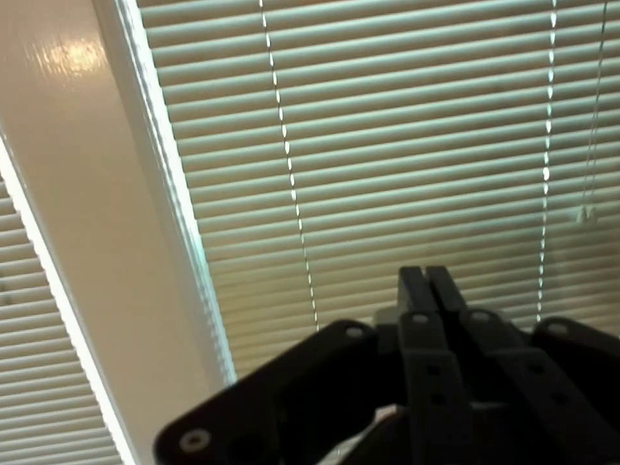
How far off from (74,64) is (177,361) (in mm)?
373

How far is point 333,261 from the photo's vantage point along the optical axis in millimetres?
624

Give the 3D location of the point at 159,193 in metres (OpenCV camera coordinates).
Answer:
(-0.175, -0.046, 0.569)

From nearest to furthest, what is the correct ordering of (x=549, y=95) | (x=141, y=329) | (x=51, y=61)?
(x=51, y=61), (x=549, y=95), (x=141, y=329)

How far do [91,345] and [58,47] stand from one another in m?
0.363

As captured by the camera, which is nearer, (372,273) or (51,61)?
(51,61)

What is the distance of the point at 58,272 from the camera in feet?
1.993

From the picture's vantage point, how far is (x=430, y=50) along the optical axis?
1.738 feet

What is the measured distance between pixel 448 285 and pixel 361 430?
0.053m

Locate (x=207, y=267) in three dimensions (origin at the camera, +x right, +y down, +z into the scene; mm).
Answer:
(-132, 46, 624)

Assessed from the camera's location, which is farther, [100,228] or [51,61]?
[100,228]

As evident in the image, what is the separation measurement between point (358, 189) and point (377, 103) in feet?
0.351

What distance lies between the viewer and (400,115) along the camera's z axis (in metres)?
0.559

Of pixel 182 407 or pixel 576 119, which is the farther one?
pixel 182 407

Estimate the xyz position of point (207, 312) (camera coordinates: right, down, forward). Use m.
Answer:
(-0.133, 0.105, 0.630)

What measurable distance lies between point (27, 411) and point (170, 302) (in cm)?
29.1

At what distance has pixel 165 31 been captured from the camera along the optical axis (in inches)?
20.33

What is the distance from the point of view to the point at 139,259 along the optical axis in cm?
59.2

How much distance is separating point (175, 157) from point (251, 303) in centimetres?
21.2

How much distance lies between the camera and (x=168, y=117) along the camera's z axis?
55.3 centimetres

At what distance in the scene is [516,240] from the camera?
62.4 cm

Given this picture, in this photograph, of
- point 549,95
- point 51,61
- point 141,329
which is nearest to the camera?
point 51,61

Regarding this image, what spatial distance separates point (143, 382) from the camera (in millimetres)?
651
